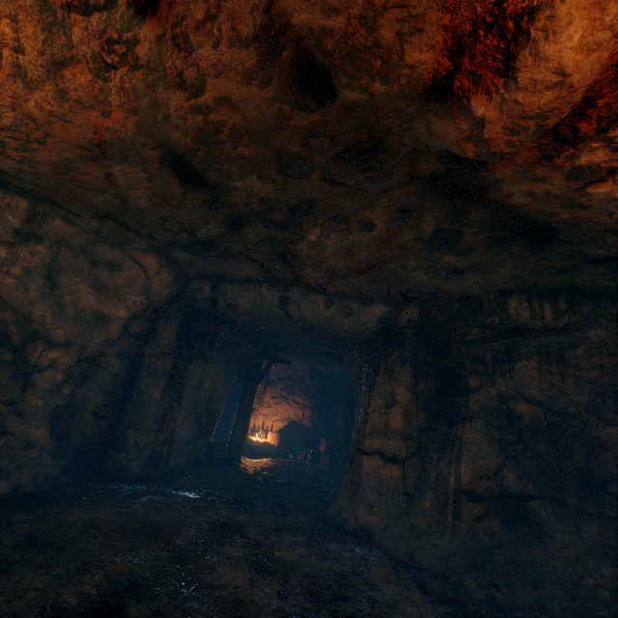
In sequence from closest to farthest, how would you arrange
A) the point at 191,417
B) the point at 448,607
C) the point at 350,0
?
the point at 350,0 < the point at 448,607 < the point at 191,417

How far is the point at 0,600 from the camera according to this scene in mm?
2760

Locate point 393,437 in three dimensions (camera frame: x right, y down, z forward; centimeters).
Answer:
(178, 272, 652)

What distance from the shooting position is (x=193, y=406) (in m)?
9.59

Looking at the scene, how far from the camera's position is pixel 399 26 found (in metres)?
2.09

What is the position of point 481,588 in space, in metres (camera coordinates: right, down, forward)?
(2.80, 4.53, 5.01)

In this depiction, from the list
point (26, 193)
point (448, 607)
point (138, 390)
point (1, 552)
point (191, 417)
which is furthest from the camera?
point (191, 417)

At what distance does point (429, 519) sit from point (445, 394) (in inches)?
106

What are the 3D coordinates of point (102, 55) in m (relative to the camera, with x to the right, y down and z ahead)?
(-1.81, -2.22, 2.71)

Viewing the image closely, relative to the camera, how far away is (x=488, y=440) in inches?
246

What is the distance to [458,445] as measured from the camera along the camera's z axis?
6.52 meters

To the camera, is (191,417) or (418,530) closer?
(418,530)

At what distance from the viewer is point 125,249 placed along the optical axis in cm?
664

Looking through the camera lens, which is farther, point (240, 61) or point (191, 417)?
point (191, 417)

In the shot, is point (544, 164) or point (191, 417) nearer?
point (544, 164)

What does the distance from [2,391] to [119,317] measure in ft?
8.08

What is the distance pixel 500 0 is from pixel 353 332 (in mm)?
6789

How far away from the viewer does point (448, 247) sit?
5113 mm

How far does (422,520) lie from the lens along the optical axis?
6035mm

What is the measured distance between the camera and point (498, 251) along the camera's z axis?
16.1 ft

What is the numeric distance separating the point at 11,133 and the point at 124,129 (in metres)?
1.33

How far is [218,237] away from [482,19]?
4.92m

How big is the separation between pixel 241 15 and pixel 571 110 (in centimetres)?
269
